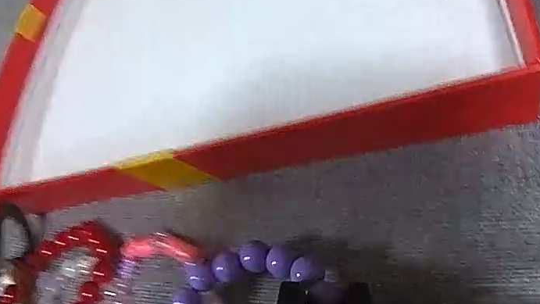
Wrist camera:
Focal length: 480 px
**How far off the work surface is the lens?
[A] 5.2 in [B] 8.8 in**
A

